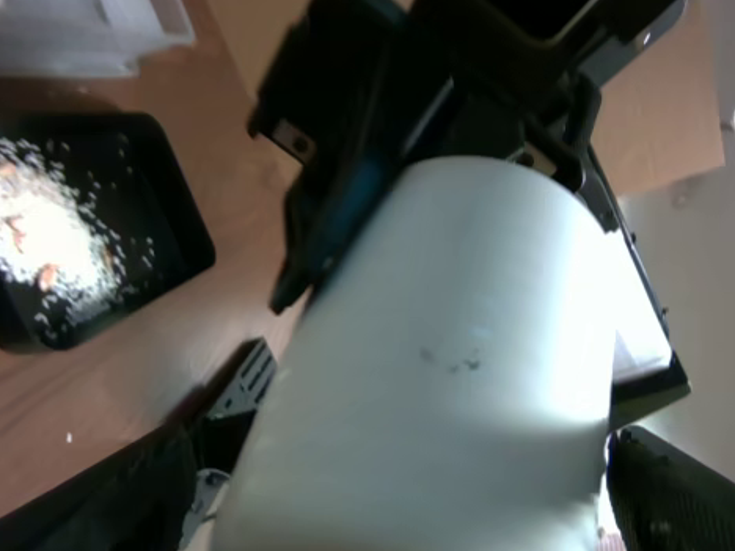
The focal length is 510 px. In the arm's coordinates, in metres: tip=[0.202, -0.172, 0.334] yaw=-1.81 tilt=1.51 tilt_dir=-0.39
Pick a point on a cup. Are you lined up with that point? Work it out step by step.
Cup: pixel (438, 336)
Where the gripper would land, going straight down: left of the picture
Gap right in the picture ≈ -0.021 m, ignoring height (the point only appears right of the landing spot because of the viewpoint)
Gap up in the picture ≈ 0.003 m
Picture right, in the arm's axes = (cos(yaw), sin(yaw)) = (cos(-1.81), sin(-1.81)) = (-0.237, -0.972)
Picture up, in the arm's axes = (-sin(yaw), cos(yaw)) = (0.972, -0.237)
Move = gap right × picture right + gap up × picture up = -0.021 × (-0.237, -0.972) + 0.003 × (0.972, -0.237) = (0.008, 0.020) m
Target = tip + move = (0.202, -0.172) + (0.008, 0.020) = (0.210, -0.152) m
Length of the move = √(0.008² + 0.020²) = 0.022 m
Lined up (within 0.02 m)? 0.022 ≥ 0.02, so no
